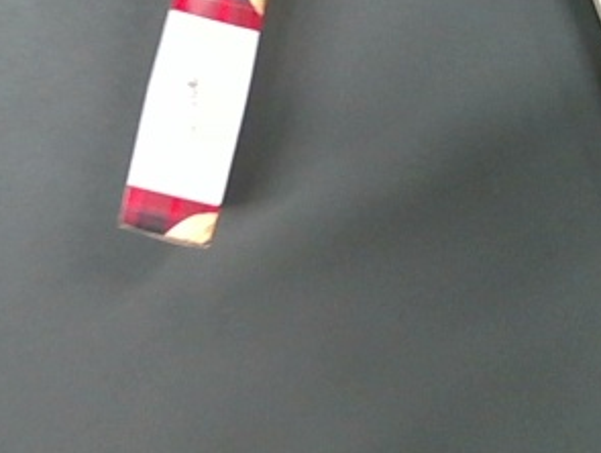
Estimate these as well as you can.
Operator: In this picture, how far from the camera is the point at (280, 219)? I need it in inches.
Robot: Somewhere near 16.8 inches.
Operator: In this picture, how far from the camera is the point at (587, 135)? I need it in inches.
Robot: Somewhere near 17.4 inches.
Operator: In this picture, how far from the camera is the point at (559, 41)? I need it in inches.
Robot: Somewhere near 16.8 inches.
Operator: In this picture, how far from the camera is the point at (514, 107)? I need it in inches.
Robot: Somewhere near 17.0 inches.
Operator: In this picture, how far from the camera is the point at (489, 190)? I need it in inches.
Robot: Somewhere near 17.3 inches.
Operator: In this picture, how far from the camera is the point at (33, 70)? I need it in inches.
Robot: Somewhere near 15.3 inches.
